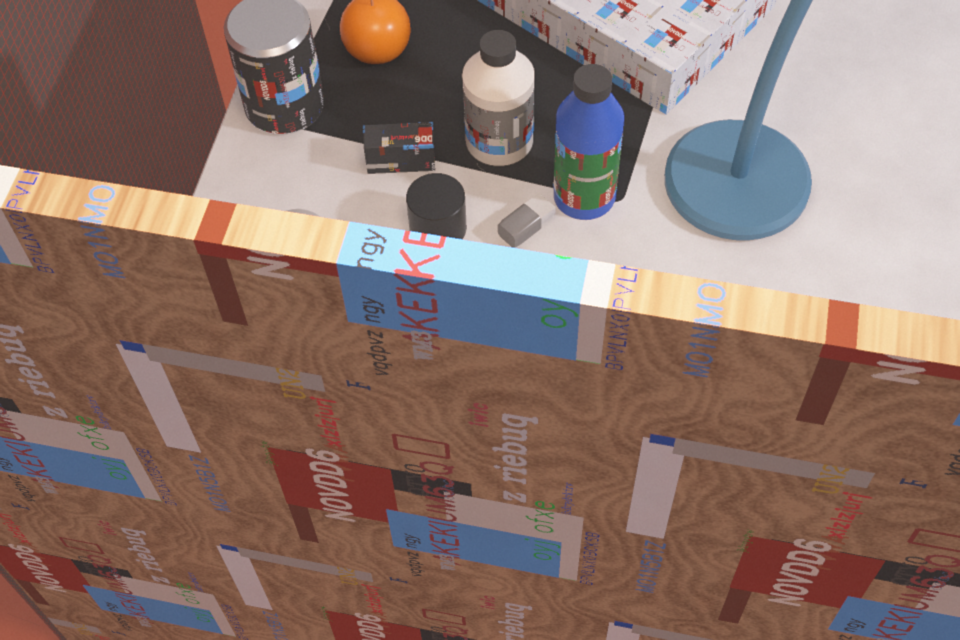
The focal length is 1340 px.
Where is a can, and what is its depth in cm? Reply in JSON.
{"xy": [275, 64], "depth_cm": 113.7}
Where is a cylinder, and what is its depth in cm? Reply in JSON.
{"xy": [437, 206], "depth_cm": 111.6}
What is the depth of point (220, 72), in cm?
236.3
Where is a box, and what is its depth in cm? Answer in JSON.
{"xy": [399, 148], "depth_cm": 116.4}
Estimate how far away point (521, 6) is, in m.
1.259
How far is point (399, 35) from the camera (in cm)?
122.5
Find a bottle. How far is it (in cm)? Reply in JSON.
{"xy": [498, 101], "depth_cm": 112.2}
